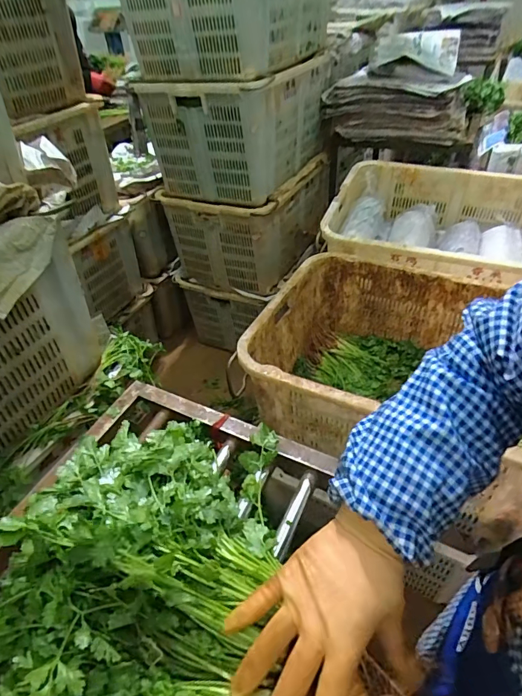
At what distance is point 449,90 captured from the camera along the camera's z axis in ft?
4.83

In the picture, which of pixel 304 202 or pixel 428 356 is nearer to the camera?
pixel 428 356

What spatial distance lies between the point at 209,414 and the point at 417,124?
1377 millimetres

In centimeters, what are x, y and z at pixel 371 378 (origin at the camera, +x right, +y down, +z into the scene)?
(29.1, 8.1, 112.5)

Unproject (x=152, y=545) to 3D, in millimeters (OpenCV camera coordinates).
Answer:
(-100, 182, 391)

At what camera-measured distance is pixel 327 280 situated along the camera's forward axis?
1.18m

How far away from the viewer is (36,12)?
107.7 centimetres

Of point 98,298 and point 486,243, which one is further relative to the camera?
point 98,298

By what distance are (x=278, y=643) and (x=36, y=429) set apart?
0.58m

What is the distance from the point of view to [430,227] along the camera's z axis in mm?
1318

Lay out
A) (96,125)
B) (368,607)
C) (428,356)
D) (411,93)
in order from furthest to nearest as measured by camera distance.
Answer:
(411,93)
(96,125)
(428,356)
(368,607)

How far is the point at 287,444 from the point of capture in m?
0.57

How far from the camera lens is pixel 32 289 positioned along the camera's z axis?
2.142 feet

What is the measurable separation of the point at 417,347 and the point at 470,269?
0.24 metres

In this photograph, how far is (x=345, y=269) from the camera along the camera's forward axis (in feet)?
3.70

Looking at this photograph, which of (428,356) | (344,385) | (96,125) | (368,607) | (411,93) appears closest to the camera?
(368,607)

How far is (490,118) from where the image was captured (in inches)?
71.49

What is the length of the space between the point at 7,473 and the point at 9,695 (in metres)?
0.40

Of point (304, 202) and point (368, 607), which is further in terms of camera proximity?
point (304, 202)

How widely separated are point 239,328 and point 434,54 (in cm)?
121.3

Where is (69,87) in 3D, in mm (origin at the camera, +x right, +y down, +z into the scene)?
(-567, -771, 1262)

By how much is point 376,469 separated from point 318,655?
148 millimetres

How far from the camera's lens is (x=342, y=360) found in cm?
116.6
